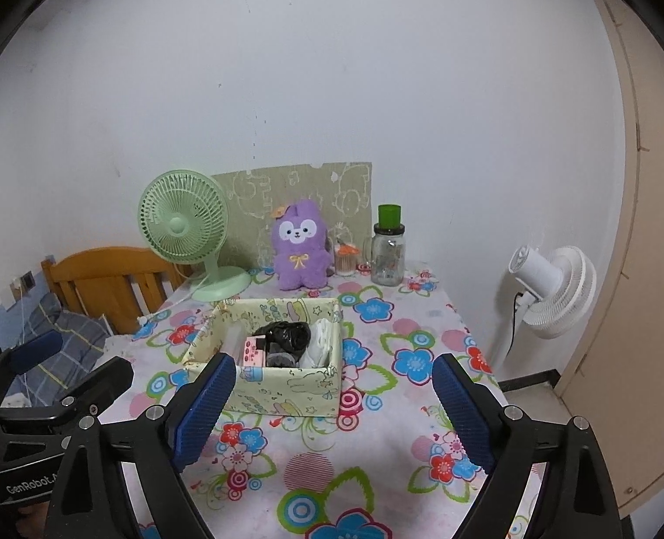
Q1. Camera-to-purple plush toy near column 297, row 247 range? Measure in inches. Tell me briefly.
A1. Its depth is about 24.5 inches.

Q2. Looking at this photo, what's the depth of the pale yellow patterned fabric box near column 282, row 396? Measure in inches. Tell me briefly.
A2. About 11.6 inches from the camera.

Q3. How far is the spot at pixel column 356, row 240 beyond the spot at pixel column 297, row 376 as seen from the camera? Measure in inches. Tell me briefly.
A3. Approximately 18.1 inches.

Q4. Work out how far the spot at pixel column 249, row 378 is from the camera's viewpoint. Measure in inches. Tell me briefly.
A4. Looks like 11.0 inches.

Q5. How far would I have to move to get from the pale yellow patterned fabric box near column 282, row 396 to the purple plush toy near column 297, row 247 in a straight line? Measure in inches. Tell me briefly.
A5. Close to 15.2 inches.

